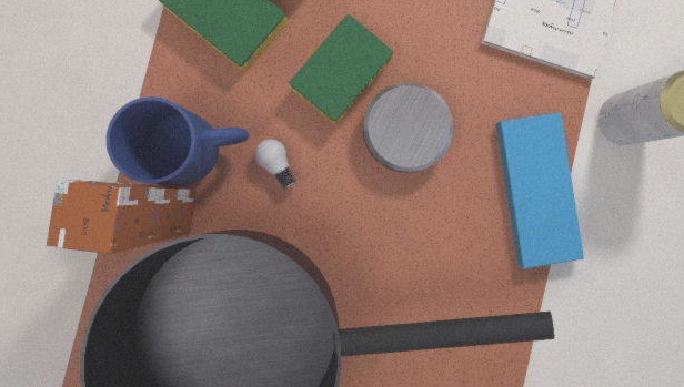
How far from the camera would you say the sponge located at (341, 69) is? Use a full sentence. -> The picture puts the sponge located at (341, 69) at a depth of 59.1 cm.
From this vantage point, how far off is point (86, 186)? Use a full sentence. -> Seen from the camera, point (86, 186) lies at a depth of 41.5 cm.
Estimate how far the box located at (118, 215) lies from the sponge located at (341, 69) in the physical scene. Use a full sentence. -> The segment joining the sponge located at (341, 69) and the box located at (118, 215) has a length of 25.8 cm.
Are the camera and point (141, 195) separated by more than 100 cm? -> no
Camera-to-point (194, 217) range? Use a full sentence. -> Measured from the camera, point (194, 217) is 62.6 cm away.
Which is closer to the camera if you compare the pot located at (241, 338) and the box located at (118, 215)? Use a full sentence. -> Looking at the pot located at (241, 338) and the box located at (118, 215), what sits nearer the lens is the box.
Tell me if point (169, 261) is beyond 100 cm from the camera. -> no
